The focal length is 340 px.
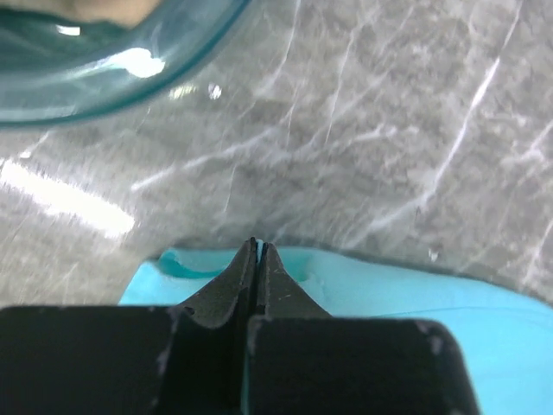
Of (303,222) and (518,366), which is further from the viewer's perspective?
(518,366)

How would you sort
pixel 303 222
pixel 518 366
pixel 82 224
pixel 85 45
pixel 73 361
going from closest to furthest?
pixel 73 361, pixel 85 45, pixel 82 224, pixel 303 222, pixel 518 366

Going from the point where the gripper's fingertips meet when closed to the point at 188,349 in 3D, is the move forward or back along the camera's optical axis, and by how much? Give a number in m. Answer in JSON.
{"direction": "back", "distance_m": 0.107}

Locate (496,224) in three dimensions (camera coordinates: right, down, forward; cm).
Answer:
(15.5, 1.0, 23.5)

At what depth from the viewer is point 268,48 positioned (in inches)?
6.84

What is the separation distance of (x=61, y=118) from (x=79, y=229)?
0.056 m

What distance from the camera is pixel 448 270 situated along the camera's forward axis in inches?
9.30

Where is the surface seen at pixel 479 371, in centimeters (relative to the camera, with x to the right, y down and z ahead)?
(16.7, 13.2, 27.3)

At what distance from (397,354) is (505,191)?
0.249 m

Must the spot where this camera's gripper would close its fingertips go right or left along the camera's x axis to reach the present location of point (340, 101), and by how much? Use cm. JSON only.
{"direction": "right", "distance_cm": 4.2}

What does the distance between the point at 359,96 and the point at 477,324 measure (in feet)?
0.664

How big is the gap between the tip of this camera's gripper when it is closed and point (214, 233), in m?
0.052

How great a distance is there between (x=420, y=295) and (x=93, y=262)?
212 mm

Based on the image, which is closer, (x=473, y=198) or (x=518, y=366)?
(x=473, y=198)

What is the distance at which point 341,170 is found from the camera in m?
0.200

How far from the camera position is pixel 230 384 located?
0.211 feet

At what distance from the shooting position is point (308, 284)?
0.712 ft

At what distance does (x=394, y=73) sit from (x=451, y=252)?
12.7 cm

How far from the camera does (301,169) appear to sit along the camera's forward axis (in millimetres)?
194

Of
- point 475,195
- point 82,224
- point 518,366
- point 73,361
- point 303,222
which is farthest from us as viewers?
point 518,366

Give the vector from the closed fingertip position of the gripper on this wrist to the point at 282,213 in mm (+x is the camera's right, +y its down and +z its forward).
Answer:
(10, -16, 49)

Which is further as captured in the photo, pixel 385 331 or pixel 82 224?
pixel 82 224

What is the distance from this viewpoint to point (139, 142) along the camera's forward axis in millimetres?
172

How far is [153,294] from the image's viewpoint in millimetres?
192

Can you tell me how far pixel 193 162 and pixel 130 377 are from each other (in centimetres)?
15.8

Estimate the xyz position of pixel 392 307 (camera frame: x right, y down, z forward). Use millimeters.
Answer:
(82, 68, 236)

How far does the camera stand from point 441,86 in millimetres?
200
